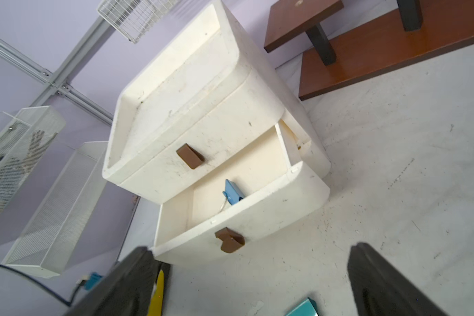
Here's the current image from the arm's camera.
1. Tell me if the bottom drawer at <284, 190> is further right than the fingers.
yes
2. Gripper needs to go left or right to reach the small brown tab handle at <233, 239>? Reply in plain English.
To grasp the small brown tab handle at <233, 239>, the jaws have to slide left.
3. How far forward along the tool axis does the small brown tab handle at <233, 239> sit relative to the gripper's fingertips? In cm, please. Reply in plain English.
The gripper's remaining advance to be level with the small brown tab handle at <233, 239> is 14.8 centimetres.
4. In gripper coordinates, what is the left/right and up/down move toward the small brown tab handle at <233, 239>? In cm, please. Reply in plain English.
To center the small brown tab handle at <233, 239> on the tool axis, the gripper moves 2.2 centimetres left and 17.3 centimetres down.
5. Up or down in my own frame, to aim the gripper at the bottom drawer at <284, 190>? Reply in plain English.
In the gripper's frame, the vertical direction toward the bottom drawer at <284, 190> is down.
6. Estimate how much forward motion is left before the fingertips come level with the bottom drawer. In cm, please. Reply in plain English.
The axial distance from the jaws to the bottom drawer is 14.9 centimetres.
